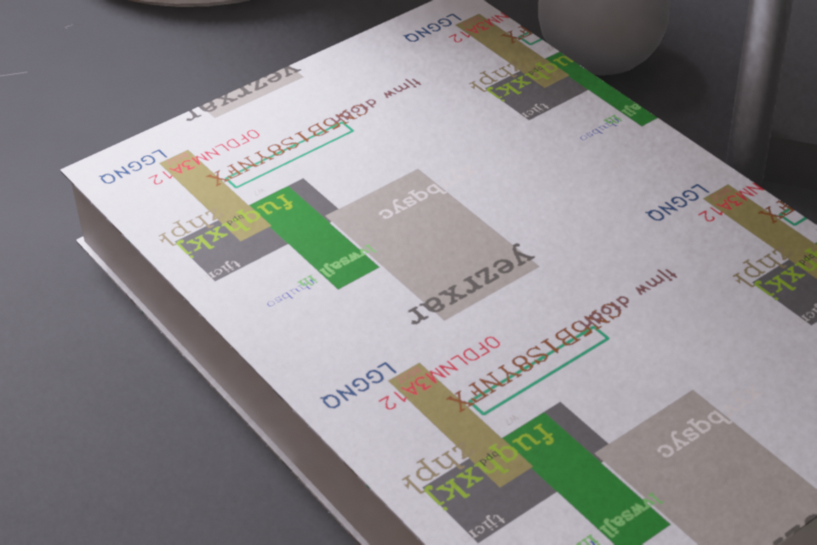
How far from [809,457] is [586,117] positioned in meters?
0.137

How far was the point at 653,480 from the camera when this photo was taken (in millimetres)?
365

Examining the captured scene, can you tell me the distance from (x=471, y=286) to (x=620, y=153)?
70 millimetres

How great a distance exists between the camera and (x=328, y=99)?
474 mm

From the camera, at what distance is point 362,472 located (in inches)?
14.53

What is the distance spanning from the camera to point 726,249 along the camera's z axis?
1.384ft

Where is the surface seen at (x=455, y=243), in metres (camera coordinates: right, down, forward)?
(0.013, -0.008, 0.426)

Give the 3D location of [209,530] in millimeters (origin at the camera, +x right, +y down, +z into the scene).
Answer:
(-49, 64, 393)

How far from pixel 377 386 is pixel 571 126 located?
0.116 m

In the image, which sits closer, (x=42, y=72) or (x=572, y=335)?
(x=572, y=335)

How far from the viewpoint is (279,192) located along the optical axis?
1.455 ft

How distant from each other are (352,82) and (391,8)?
0.285 feet

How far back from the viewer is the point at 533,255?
42.2 cm

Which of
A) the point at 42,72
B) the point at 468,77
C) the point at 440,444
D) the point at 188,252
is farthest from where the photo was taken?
the point at 42,72

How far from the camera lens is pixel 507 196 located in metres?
0.440

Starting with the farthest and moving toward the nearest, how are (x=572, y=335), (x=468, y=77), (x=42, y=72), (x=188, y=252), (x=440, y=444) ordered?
(x=42, y=72) → (x=468, y=77) → (x=188, y=252) → (x=572, y=335) → (x=440, y=444)

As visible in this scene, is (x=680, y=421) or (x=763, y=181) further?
(x=763, y=181)

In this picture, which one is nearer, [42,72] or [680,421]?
[680,421]

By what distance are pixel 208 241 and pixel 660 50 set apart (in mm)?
188

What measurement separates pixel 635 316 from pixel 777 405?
4.4cm

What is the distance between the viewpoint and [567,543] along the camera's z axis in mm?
353

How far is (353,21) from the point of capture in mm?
553

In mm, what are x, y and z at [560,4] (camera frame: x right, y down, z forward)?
(48, -85, 503)
